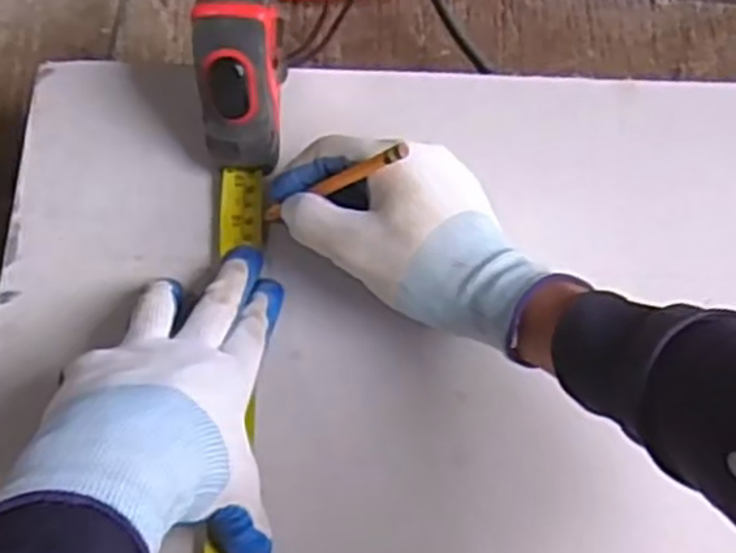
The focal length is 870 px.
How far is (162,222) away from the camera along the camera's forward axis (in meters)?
0.535

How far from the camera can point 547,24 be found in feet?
2.205

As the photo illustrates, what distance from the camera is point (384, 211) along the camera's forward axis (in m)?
0.442

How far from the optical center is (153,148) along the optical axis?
55.6cm

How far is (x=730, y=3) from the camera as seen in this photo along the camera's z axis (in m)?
0.672

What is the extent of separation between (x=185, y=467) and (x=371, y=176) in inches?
7.06

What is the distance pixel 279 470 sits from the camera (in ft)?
1.547

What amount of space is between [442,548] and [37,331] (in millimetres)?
256

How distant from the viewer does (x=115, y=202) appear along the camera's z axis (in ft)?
1.780

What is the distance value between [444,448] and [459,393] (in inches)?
1.18

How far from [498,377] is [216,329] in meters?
0.150

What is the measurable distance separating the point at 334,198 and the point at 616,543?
0.771 feet

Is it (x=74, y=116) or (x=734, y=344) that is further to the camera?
(x=74, y=116)

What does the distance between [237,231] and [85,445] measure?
0.216m

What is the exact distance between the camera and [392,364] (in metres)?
0.482

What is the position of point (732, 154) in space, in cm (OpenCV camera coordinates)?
(23.0, -7.7, 52.7)

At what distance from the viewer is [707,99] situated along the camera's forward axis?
0.536 meters

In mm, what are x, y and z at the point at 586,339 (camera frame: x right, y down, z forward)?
(99, 28, 384)

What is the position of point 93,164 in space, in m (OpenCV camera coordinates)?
(-0.164, -0.068, 0.552)

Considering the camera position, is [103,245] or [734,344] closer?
[734,344]
